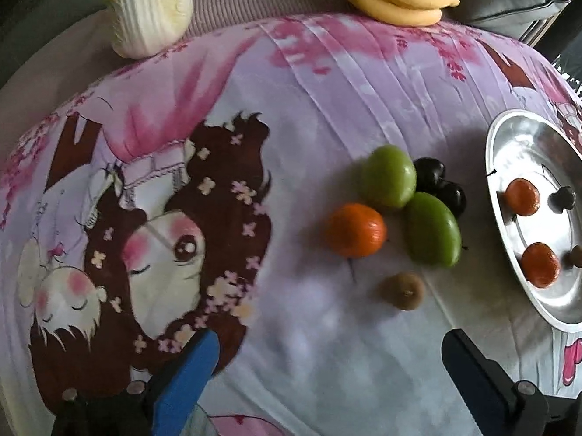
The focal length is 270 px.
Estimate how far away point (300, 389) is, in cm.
16.2
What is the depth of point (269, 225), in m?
0.182
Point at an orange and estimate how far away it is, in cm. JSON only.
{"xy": [355, 231], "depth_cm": 16.3}
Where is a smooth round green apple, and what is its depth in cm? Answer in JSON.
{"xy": [389, 178], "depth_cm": 17.0}
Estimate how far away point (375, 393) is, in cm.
16.5
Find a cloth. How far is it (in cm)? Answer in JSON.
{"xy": [163, 208], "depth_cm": 17.4}
